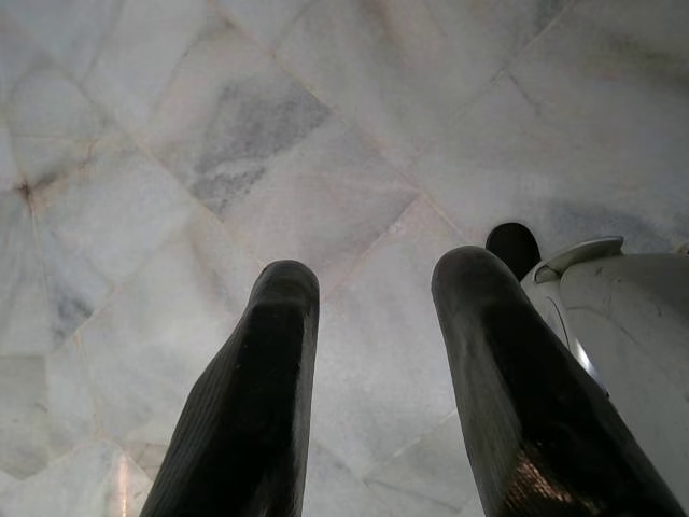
Question: Are the camera and the pale floor tiles seen at 269,140 more than 0.8m apart?
Answer: No.

Question: camera to the spot at pixel 129,56 distance pls
Measure in metres. Use a full sentence.
Answer: Along the camera's viewing axis, the spot at pixel 129,56 is 0.702m out.

Question: Where along the depth axis is the spot at pixel 165,397, counting from the camera, in metres? Tell me briefly.
Answer: The depth of the spot at pixel 165,397 is 0.742m.

Question: Compute the depth of the spot at pixel 608,126 in camera coordinates. Measure in metres. Use a full sentence.
Answer: The distance from the camera to the spot at pixel 608,126 comes out to 0.557m.

Question: Is the spot at pixel 351,213 located more distant from the camera compared to the spot at pixel 160,373?
Answer: No.

Question: How far does the camera sit from the spot at pixel 115,460, in metres? Use a full sentence.
Answer: The distance between the lens and the spot at pixel 115,460 is 0.782m.

Question: Let me know the depth of the spot at pixel 170,142. Measure in metres. Use a full sentence.
Answer: The distance from the camera to the spot at pixel 170,142 is 0.695m.

